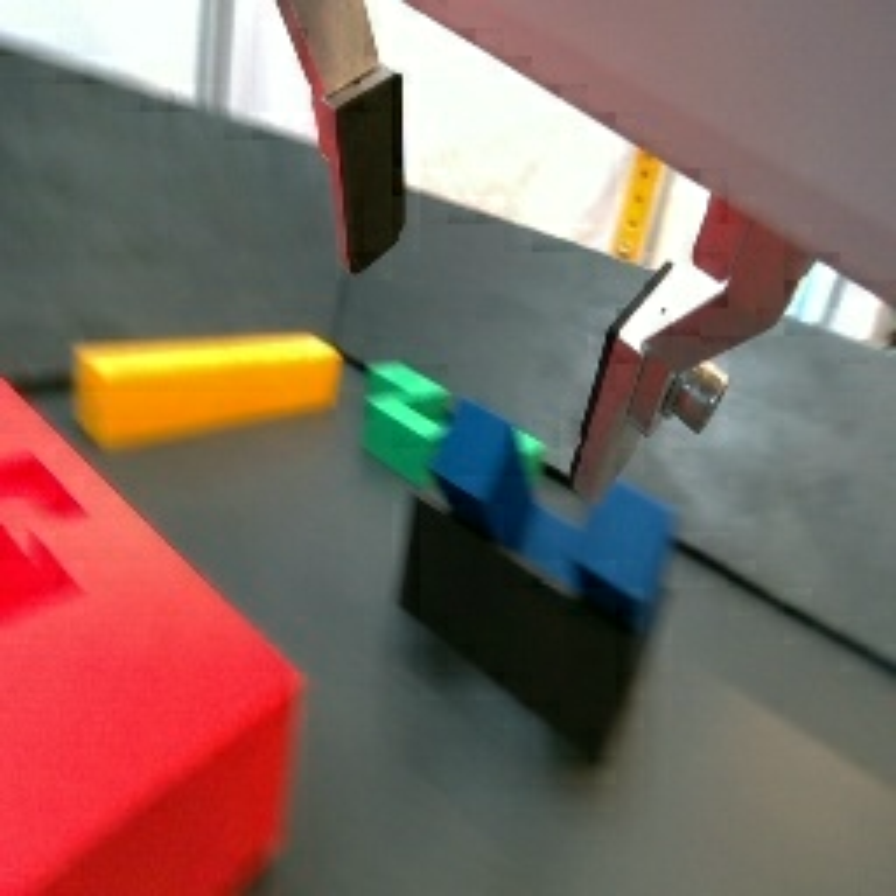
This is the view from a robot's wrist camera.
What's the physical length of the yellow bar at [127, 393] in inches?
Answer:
~7.9 inches.
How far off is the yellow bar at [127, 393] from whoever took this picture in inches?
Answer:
~13.3 inches.
